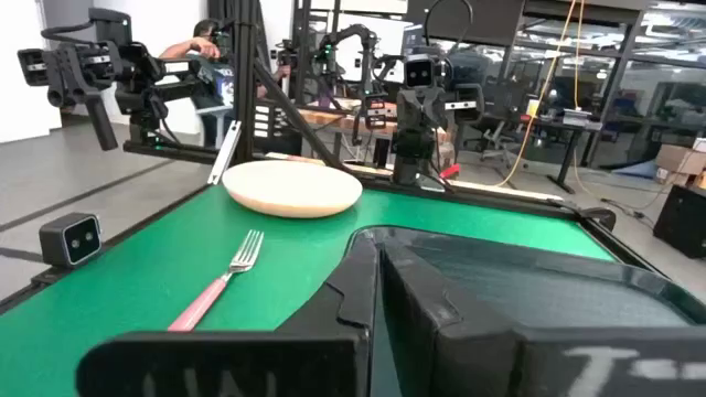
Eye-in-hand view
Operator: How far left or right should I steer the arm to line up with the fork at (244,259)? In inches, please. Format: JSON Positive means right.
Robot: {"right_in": -5.7}
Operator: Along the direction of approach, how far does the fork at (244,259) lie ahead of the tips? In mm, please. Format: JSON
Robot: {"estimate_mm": 295}
